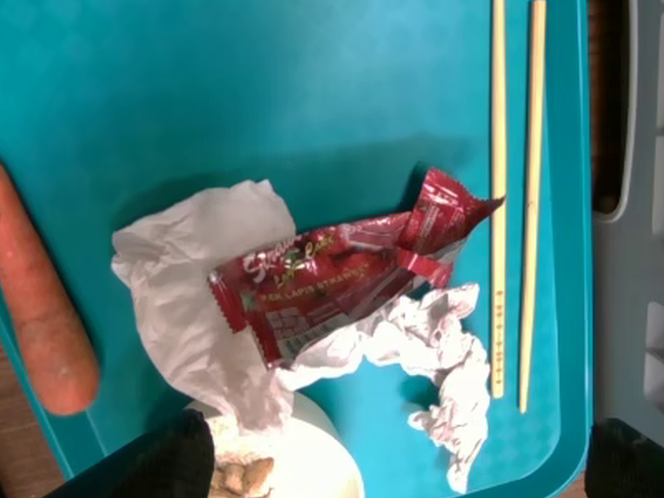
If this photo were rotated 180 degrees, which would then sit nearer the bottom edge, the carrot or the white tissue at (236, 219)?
the white tissue
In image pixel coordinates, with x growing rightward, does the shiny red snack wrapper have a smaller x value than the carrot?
no
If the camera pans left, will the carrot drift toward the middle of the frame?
yes
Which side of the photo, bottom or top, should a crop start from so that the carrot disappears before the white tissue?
bottom
